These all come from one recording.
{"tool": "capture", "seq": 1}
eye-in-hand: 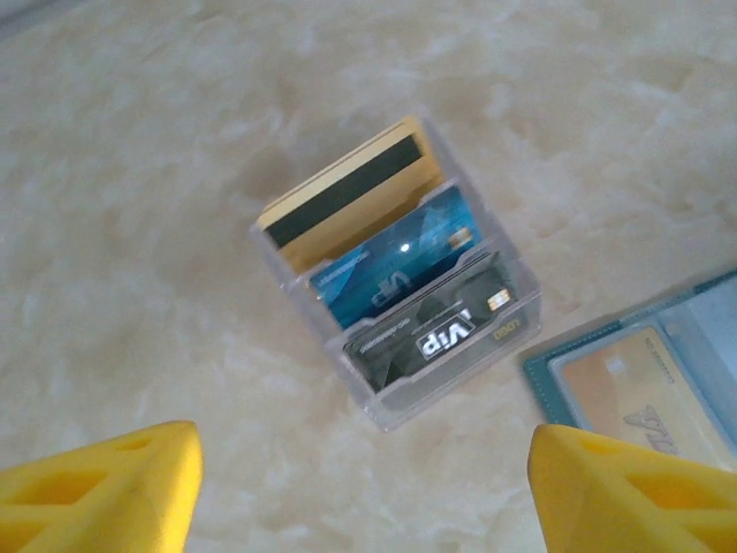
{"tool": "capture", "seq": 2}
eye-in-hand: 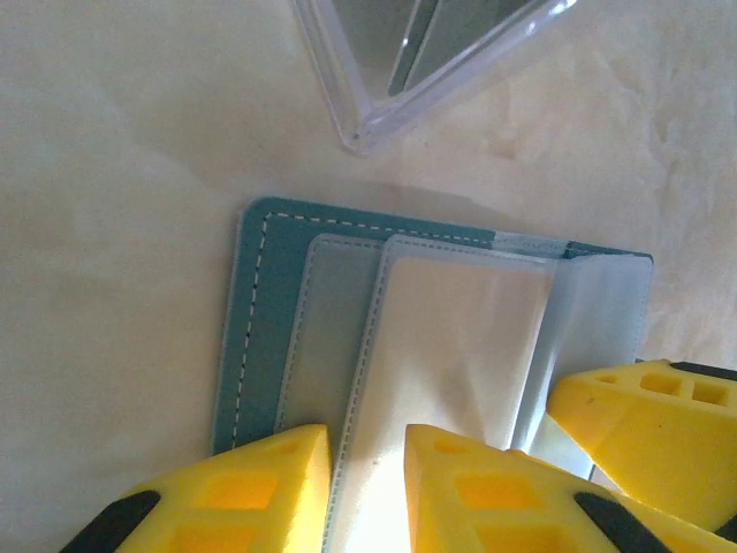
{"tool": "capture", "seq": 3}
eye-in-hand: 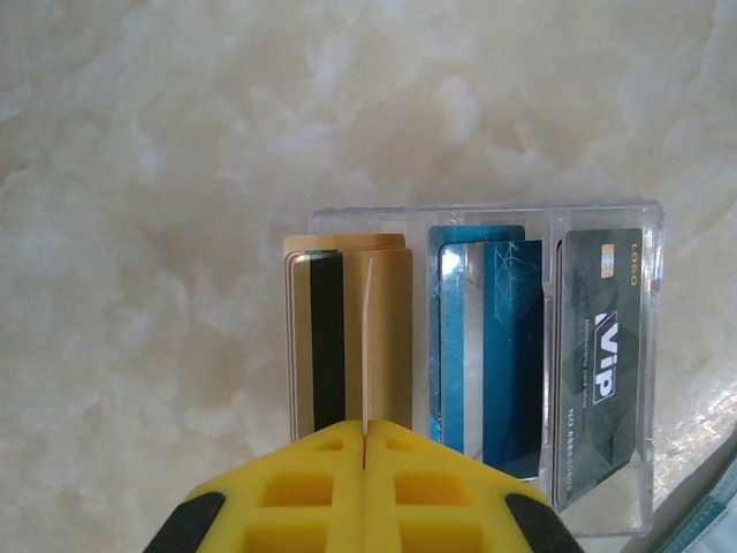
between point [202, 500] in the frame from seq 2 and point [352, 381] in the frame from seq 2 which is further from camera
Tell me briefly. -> Point [352, 381] in the frame from seq 2.
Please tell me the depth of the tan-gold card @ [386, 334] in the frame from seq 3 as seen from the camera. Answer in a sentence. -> It's about 127mm away.
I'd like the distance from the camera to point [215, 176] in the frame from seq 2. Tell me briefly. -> 73mm.
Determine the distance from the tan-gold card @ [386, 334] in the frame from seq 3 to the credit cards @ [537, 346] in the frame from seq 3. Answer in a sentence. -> They're about 51mm apart.
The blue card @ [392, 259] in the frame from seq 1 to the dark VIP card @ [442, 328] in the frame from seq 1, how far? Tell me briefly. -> About 43mm, straight-line.
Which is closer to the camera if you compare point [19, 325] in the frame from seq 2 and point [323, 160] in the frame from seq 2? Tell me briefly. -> Point [19, 325] in the frame from seq 2, I think.
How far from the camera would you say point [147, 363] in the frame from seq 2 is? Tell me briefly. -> Looks like 74mm.
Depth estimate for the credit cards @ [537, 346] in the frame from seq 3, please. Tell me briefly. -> 142mm, roughly.
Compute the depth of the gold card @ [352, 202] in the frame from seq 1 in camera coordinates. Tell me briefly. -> About 221mm from the camera.
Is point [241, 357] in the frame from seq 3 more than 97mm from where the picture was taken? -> yes
